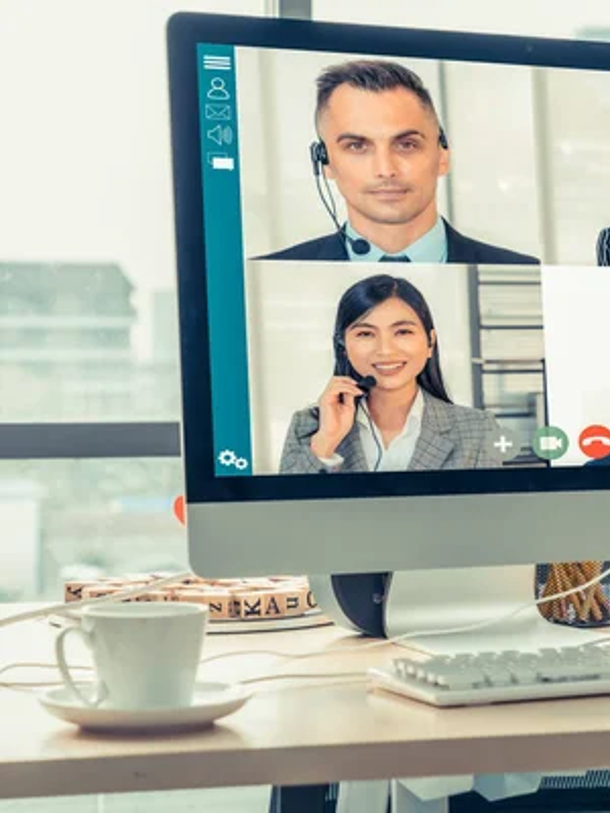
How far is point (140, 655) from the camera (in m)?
2.169
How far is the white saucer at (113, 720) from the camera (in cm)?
215.3
